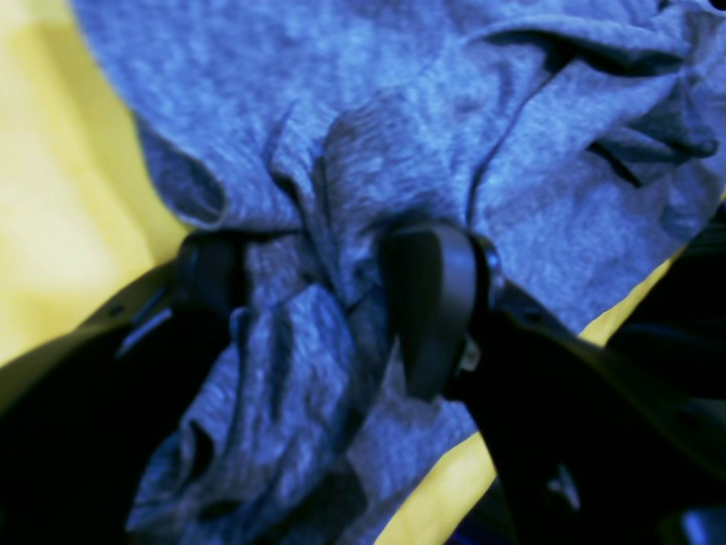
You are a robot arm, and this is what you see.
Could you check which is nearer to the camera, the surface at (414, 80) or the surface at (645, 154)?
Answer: The surface at (414, 80), by the look of it.
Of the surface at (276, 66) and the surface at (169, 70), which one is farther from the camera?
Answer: The surface at (276, 66), it's more distant.
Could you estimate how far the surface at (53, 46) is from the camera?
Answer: Approximately 9.0 centimetres.
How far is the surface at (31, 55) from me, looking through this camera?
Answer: Somewhere near 8.8 centimetres.
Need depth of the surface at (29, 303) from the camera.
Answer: The surface at (29, 303) sits about 8.8 centimetres away.
